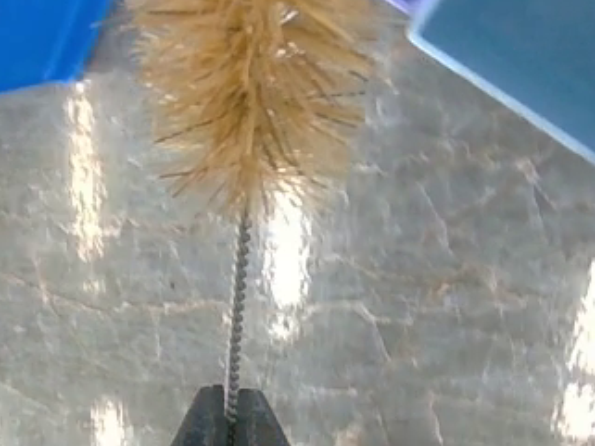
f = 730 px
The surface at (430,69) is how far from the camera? Depth: 0.251 meters.
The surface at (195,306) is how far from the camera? Depth: 0.318 meters.
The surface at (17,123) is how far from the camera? Depth: 0.328 meters.
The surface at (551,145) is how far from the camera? Depth: 0.243 meters.
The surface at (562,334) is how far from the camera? Depth: 0.258 meters.
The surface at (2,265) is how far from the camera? Depth: 0.359 meters.
